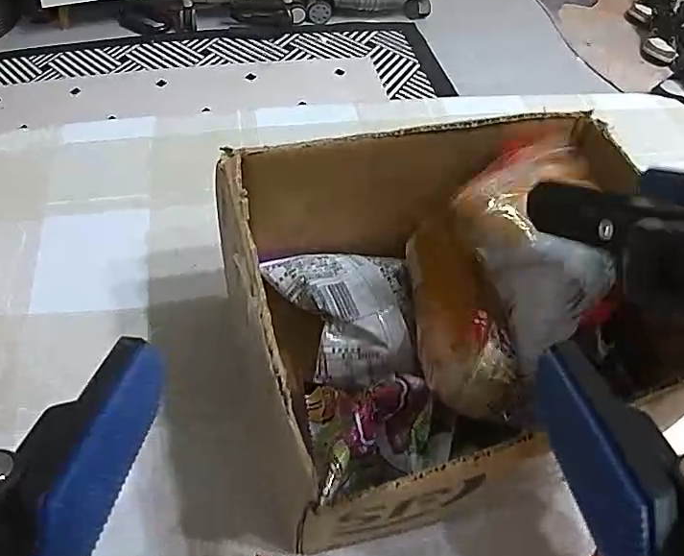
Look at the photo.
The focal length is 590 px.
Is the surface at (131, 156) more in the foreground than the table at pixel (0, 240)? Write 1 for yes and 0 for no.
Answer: 0
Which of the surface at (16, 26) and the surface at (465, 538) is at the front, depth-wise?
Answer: the surface at (465, 538)
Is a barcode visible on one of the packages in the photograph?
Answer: Yes, a barcode is visible on the whitish package.
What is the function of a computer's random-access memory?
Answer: It temporarily holds the data and instructions that the computer is currently using.
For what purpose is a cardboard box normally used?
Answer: Storing or transporting goods.
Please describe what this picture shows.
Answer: An open cardboard box holding several packaged items rests on a pale checked surface, with dark and blue gripper parts visible around it and a patterned rug in the background.
